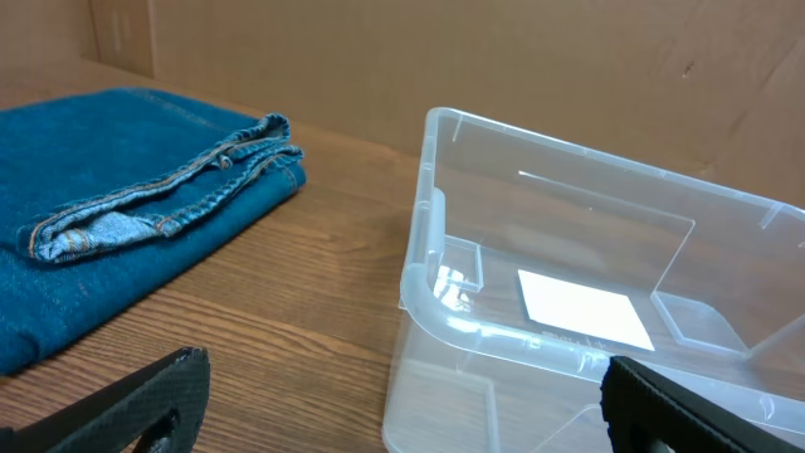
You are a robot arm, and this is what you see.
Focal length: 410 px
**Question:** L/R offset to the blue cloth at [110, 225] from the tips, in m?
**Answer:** 0.194 metres to the left

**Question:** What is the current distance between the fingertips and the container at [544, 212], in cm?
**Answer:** roughly 35.3 centimetres

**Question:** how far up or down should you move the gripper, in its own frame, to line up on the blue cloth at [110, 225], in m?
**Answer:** 0.044 metres down

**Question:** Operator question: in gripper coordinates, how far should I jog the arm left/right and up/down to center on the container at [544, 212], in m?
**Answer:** 0.142 metres to the right / 0.096 metres down

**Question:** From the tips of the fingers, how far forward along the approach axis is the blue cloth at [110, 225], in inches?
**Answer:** roughly 6.6 inches

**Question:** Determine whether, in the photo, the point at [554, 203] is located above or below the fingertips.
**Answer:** above

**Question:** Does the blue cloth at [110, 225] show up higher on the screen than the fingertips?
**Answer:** yes

